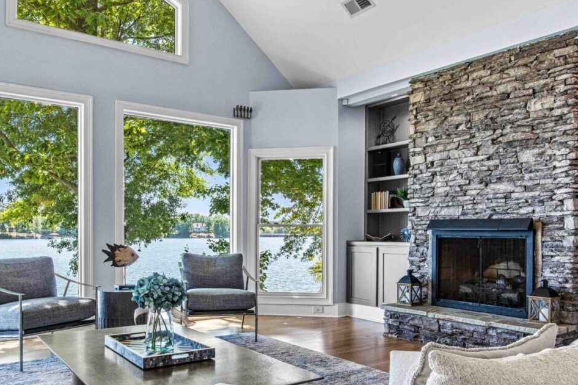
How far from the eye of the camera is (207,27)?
6.09 meters

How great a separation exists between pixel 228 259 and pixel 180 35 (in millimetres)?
2561

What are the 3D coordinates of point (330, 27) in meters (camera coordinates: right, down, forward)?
(0.43, -1.76, 5.79)

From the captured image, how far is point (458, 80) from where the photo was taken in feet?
17.1

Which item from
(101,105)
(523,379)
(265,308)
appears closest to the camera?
(523,379)

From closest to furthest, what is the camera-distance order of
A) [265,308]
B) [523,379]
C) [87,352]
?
[523,379] → [87,352] → [265,308]

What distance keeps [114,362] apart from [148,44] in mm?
4084

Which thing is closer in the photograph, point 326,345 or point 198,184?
point 326,345

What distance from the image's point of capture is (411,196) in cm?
557

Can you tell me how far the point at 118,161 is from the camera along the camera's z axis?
521 cm

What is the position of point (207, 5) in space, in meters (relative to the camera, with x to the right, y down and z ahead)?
(-0.95, -2.13, 6.14)

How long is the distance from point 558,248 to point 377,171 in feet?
8.58

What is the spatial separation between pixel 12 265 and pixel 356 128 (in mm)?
4195

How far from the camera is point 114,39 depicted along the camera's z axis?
17.7 feet

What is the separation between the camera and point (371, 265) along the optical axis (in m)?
6.03

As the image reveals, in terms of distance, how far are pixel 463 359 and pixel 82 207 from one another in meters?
4.52

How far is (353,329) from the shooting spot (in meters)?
5.37

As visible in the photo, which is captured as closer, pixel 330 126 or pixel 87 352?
pixel 87 352

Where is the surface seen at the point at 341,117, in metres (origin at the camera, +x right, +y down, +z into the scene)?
(0.63, -0.89, 6.41)

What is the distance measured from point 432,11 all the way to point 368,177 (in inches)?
84.4

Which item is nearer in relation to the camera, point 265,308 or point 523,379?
point 523,379

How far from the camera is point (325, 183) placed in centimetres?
629

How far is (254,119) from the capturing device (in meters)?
6.36
